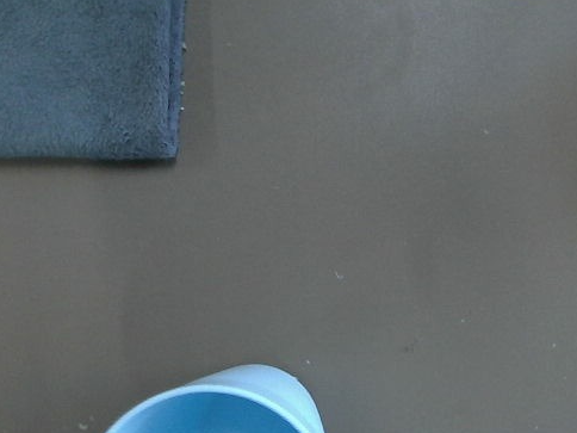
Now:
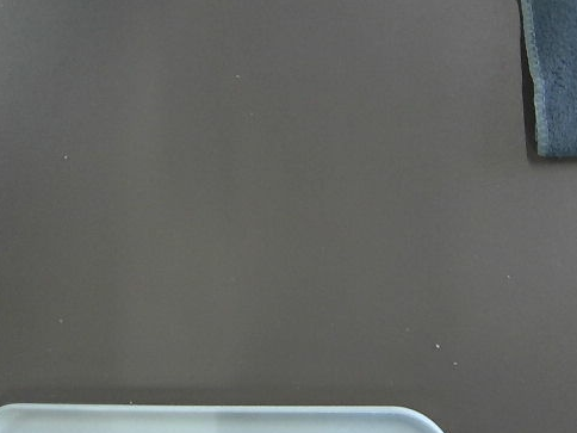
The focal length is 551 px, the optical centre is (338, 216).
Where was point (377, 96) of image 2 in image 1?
out of view
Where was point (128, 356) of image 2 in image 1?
out of view
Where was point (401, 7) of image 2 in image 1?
out of view
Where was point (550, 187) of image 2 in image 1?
out of view
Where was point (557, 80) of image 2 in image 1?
out of view
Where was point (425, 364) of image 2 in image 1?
out of view
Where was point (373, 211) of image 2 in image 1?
out of view
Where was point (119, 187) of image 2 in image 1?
out of view
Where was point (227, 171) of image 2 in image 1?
out of view
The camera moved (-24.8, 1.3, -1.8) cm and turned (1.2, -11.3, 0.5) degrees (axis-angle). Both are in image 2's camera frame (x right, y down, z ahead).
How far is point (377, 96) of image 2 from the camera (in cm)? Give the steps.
Same point in image 1: out of view, so can't triangulate
Depth ≈ 32.5 cm
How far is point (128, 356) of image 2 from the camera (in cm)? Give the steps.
Same point in image 1: out of view, so can't triangulate
Depth ≈ 34.7 cm
